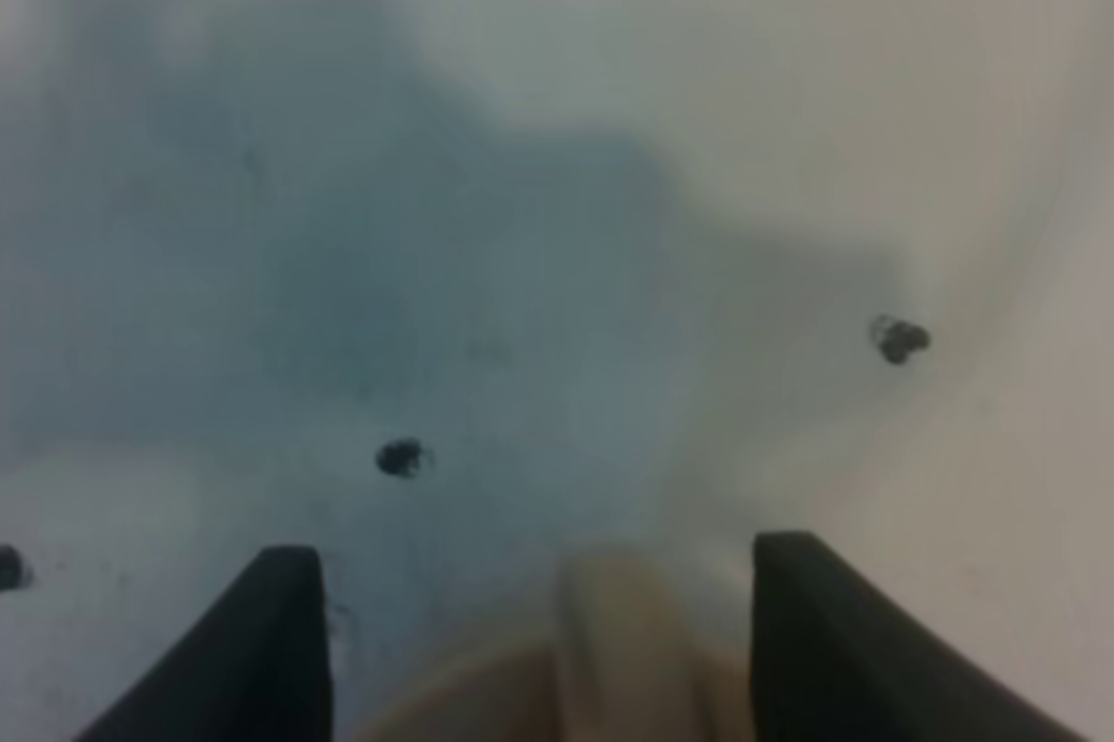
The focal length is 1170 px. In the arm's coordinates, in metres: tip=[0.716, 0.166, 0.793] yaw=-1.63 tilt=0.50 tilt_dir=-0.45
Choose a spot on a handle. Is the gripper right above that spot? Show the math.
Handle: at (625, 640)
Spot straight below the gripper: (470, 511)
Gap right in the picture ≈ 0.022 m
Gap up in the picture ≈ -0.018 m
Picture right, in the arm's axes = (cos(yaw), sin(yaw)) = (cos(-1.63), sin(-1.63)) = (-0.059, -0.998)
Picture up, in the arm's axes = (-sin(yaw), cos(yaw)) = (0.998, -0.059)
Move = gap right × picture right + gap up × picture up = 0.022 × (-0.059, -0.998) + (-0.018) × (0.998, -0.059) = (-0.019, -0.021) m
New position = tip + move = (0.716, 0.166) + (-0.019, -0.021) = (0.697, 0.145) m
Length of the move = √((-0.019)² + (-0.021)²) = 0.028 m
Lined up (within 0.02 m)? 0.028 ≥ 0.02, so no
